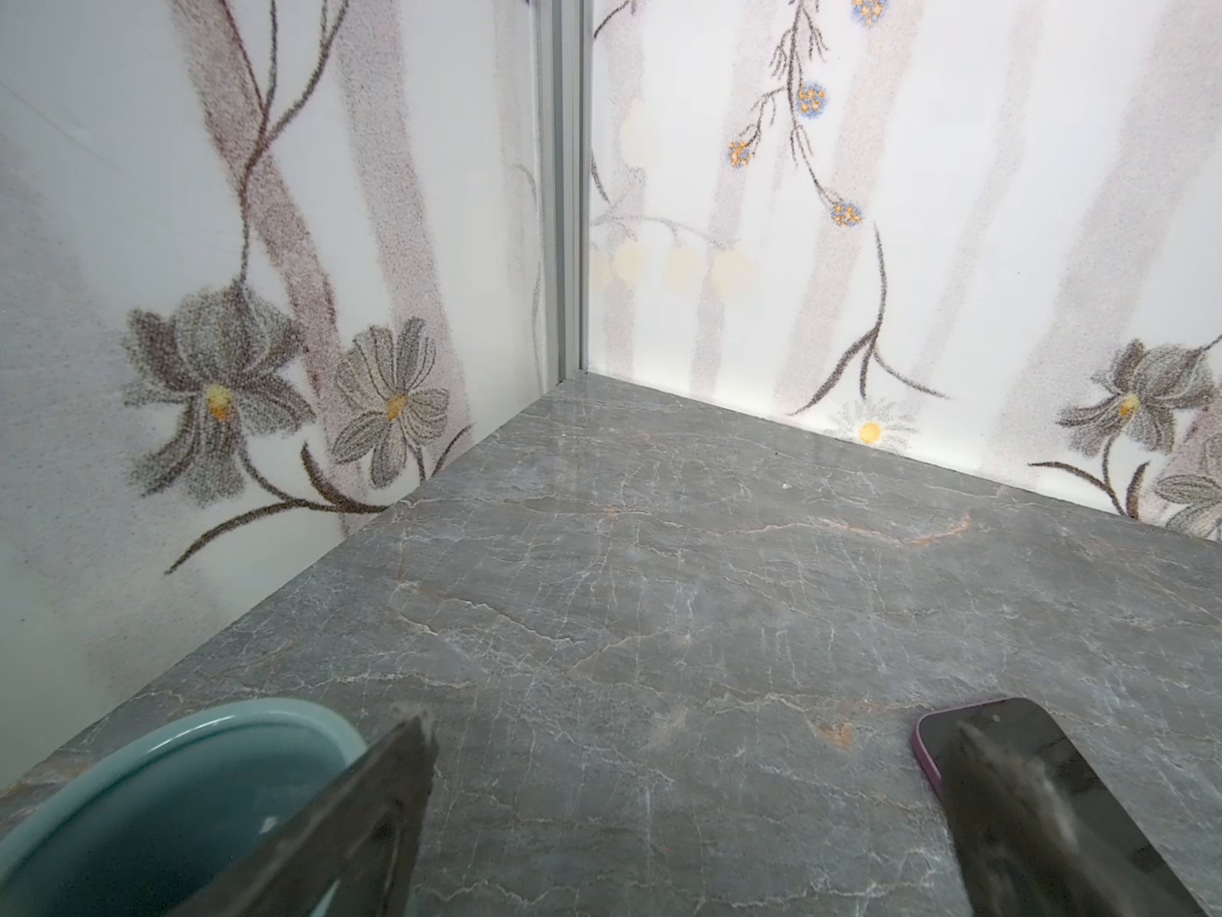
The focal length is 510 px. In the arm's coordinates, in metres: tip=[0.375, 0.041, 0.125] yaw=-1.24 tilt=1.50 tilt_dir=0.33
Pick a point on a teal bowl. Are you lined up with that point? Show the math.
Teal bowl: pixel (134, 793)
Where the gripper would land if it went straight down: below the image
Error right in the image ≈ -0.131 m
Error up in the image ≈ 0.015 m
Image right, in the arm's axes = (cos(yaw), sin(yaw)) = (cos(-1.24), sin(-1.24)) = (0.325, -0.946)
Image up, in the arm's axes = (-sin(yaw), cos(yaw)) = (0.946, 0.325)
Move = error right × image right + error up × image up = -0.131 × (0.325, -0.946) + 0.015 × (0.946, 0.325) = (-0.028, 0.129) m
Target = tip + move = (0.375, 0.041) + (-0.028, 0.129) = (0.347, 0.170) m
Distance to move = √((-0.028)² + 0.129²) = 0.132 m
Lined up (within 0.02 m)? 0.132 ≥ 0.02, so no
